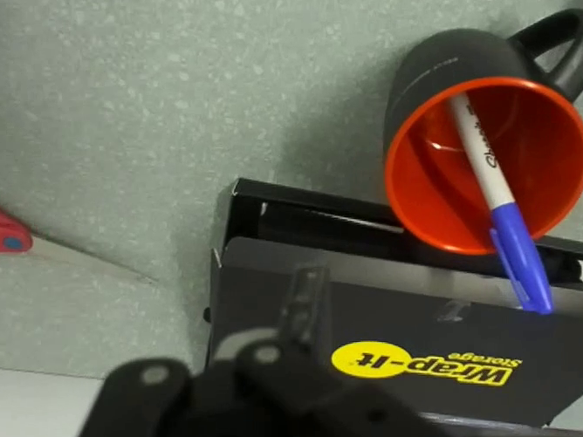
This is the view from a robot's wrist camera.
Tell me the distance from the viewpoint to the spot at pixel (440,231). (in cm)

29.5 centimetres.

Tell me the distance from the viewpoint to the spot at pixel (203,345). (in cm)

46.8 centimetres.

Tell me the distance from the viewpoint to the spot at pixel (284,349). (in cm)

11.9 centimetres.

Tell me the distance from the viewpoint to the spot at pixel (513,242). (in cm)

27.3 centimetres.

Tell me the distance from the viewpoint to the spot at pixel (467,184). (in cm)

32.5 centimetres.

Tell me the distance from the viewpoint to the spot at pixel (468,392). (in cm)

42.7 centimetres.

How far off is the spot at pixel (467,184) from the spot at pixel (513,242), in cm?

5.9 centimetres.

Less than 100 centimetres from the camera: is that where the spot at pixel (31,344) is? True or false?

True.

